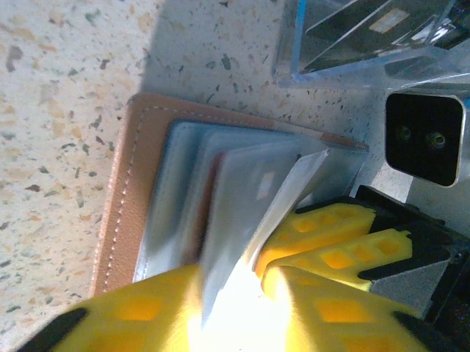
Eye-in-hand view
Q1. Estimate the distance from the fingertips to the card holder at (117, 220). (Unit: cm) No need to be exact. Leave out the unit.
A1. 4

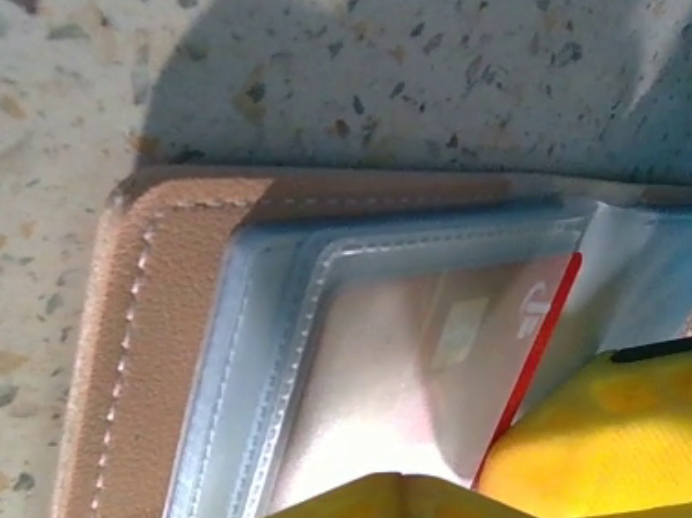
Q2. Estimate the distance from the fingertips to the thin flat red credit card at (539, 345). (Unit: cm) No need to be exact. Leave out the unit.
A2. 4

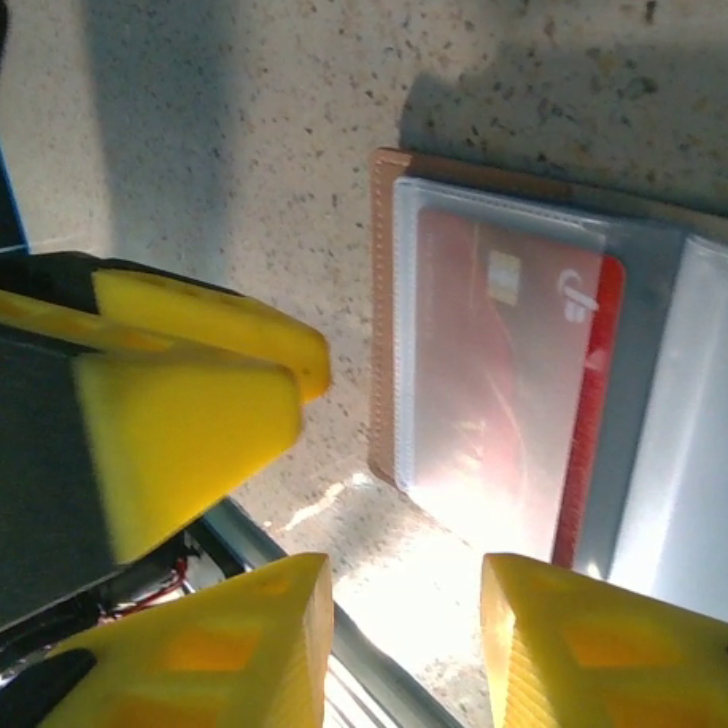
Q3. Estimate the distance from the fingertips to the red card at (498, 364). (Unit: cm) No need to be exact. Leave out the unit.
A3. 6

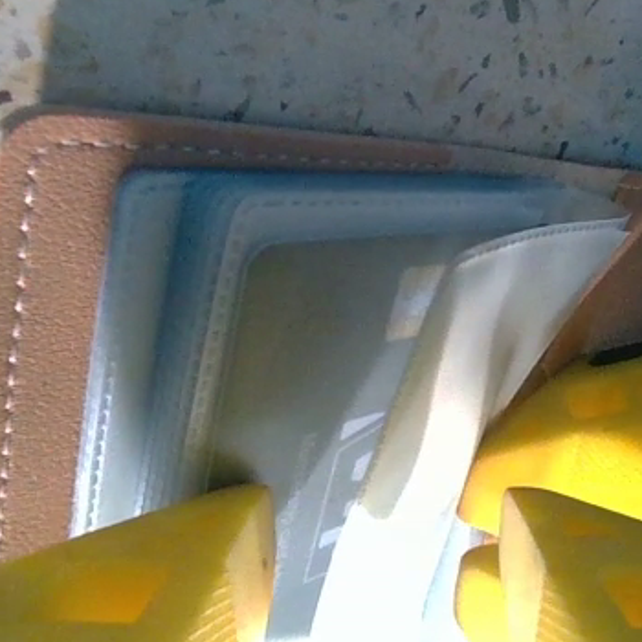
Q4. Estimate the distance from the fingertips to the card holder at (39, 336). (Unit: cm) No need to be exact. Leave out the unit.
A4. 5

